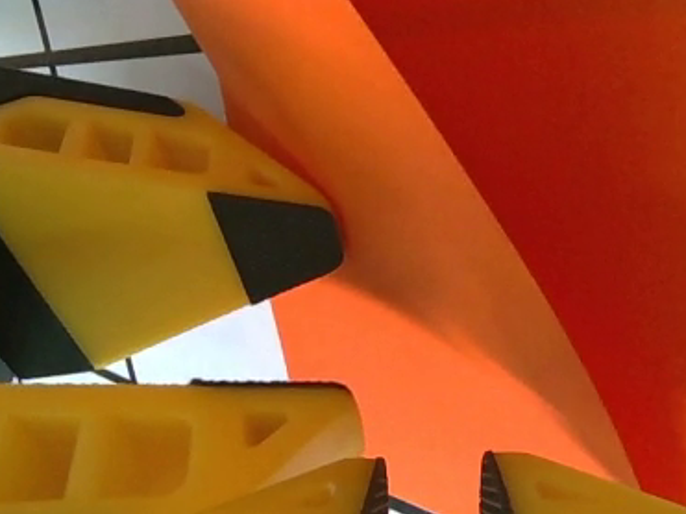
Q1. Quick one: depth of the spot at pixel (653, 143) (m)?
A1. 0.093 m

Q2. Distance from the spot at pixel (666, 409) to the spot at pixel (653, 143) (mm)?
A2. 40 mm

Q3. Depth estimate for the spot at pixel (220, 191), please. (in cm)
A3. 12.5 cm

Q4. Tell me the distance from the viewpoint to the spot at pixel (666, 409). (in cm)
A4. 10.5 cm

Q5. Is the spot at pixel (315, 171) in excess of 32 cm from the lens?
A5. no

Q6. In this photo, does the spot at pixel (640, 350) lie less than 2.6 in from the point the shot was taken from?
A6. no

